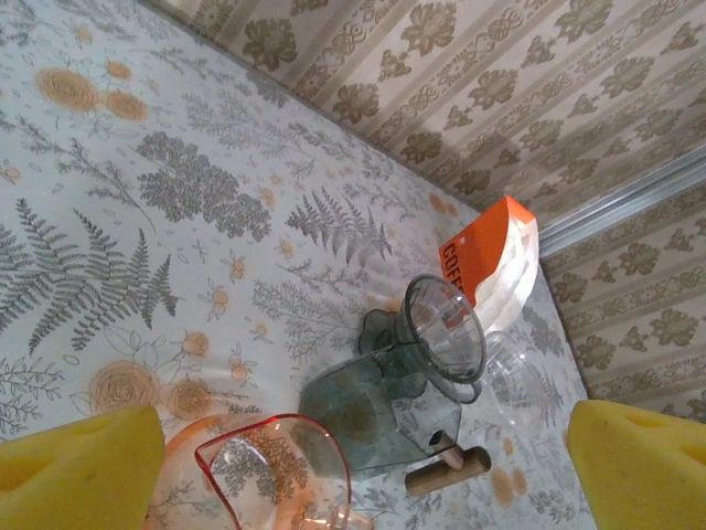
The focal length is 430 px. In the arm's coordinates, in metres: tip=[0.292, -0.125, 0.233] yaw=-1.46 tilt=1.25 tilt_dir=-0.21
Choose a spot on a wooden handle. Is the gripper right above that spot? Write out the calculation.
Wooden handle: at (432, 477)
Where the gripper would land: (81, 528)
Gap right in the image ≈ 0.231 m
Gap up in the image ≈ 0.049 m
Image right, in the arm's axes = (cos(yaw), sin(yaw)) = (cos(-1.46), sin(-1.46)) = (0.111, -0.994)
Image up, in the arm's axes = (-sin(yaw), cos(yaw)) = (0.994, 0.111)
Move = gap right * image right + gap up * image up = 0.231 * (0.111, -0.994) + 0.049 * (0.994, 0.111) = (0.074, -0.224) m
Target = tip + move = (0.292, -0.125) + (0.074, -0.224) = (0.366, -0.349) m
Distance to move = sqrt(0.074^2 + (-0.224)^2) = 0.236 m
Lined up (within 0.02 m)? 0.236 >= 0.02, so no
